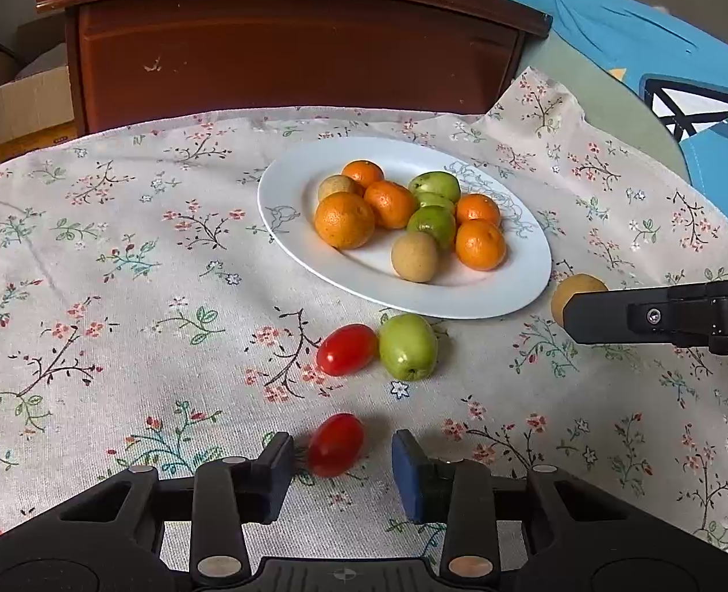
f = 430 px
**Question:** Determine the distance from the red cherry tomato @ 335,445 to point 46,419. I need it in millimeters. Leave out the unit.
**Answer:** 129

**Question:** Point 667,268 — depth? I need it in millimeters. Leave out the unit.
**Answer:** 316

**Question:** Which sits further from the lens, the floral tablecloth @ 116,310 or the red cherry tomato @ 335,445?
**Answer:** floral tablecloth

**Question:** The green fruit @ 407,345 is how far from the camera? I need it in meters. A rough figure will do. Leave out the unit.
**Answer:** 0.19

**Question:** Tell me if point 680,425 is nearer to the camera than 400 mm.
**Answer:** yep

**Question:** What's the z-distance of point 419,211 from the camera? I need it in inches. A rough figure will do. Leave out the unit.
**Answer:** 10

